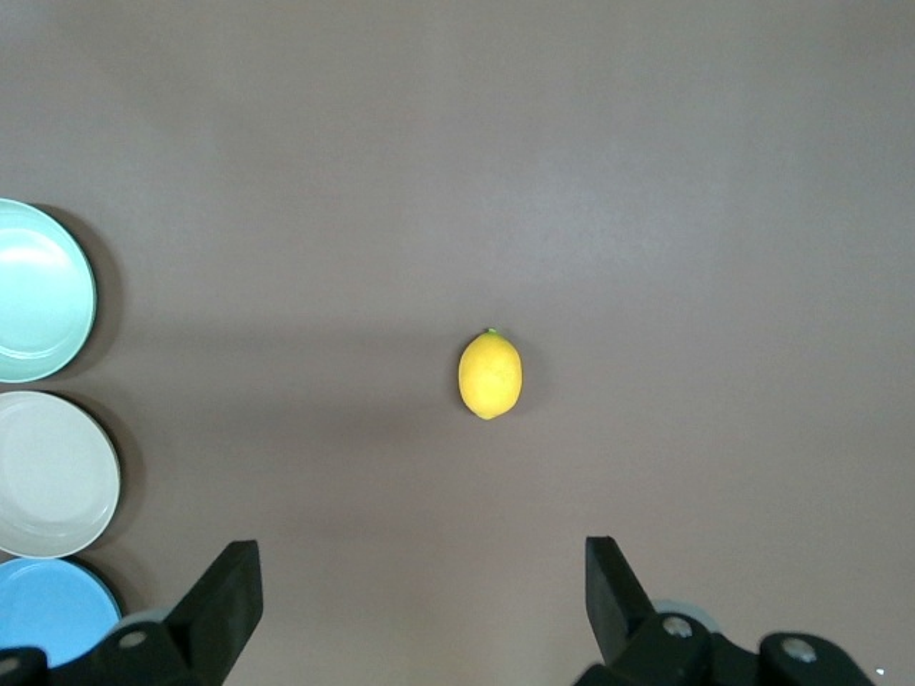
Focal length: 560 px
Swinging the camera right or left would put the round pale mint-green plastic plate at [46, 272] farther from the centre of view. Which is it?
Right.
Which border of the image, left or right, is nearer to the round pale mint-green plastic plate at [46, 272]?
Left.
